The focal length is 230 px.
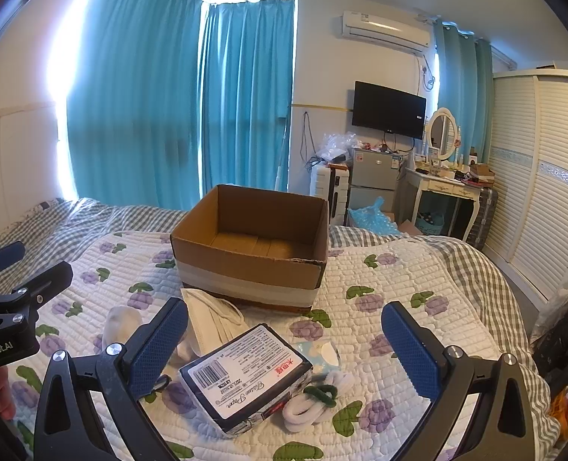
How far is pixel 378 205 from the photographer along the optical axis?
147.8 centimetres

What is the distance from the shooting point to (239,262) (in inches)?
11.43

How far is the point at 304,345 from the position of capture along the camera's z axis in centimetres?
27.4

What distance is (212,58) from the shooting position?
1.753 m

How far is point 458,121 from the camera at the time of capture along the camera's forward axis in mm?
1629

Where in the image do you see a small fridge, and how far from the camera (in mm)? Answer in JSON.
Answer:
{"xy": [373, 177], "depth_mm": 1722}

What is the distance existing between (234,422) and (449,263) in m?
0.430

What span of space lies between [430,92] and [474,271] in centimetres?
221.8

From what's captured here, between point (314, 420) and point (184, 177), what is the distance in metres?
2.081

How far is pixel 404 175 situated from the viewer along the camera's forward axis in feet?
6.241

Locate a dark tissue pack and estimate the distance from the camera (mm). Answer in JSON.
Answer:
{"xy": [245, 375], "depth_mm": 189}

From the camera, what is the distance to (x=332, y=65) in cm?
169.3

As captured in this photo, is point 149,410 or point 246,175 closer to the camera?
point 149,410

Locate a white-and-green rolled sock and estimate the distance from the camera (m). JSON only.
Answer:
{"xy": [313, 401], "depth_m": 0.195}

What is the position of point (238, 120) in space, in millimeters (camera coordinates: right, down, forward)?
(-437, -1064, 2034)

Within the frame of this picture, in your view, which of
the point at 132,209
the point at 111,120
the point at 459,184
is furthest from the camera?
the point at 459,184

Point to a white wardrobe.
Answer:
(541,177)

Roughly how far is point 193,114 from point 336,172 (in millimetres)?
1437

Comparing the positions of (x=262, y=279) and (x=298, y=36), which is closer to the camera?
(x=262, y=279)

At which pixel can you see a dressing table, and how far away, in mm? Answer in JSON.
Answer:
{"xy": [448, 191], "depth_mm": 1608}

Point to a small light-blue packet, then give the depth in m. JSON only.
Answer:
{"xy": [320, 354], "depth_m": 0.257}

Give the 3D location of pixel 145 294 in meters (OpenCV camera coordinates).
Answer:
(-0.231, 0.106, 0.329)

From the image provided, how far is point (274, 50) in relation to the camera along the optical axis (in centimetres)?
173.7
